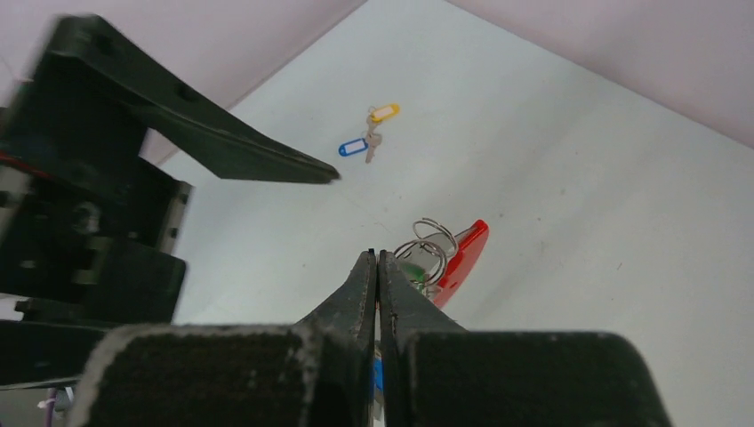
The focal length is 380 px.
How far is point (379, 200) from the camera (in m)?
0.55
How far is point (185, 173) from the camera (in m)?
0.64
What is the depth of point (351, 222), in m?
0.54
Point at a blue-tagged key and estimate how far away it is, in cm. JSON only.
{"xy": [356, 146], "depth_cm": 59.4}
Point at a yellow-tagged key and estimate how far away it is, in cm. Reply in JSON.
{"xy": [386, 111], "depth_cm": 61.0}
